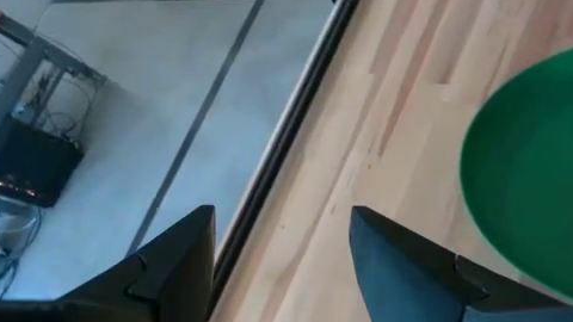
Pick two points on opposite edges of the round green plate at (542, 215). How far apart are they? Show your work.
Real size ~ 22.4 cm
Opposite edges: (546, 60), (546, 284)
Apparent size = 284 - 60 = 224 px
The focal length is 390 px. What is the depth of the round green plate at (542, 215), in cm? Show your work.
Distance from the camera = focal length * real size / apparent size = 390 * 22.4 / 224 = 39.0 cm
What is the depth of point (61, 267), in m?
2.618
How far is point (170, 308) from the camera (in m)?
0.064
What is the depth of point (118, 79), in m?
3.127
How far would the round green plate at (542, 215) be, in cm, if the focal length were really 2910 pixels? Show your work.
Distance from the camera = focal length * real size / apparent size = 2910 * 22.4 / 224 = 291.0 cm
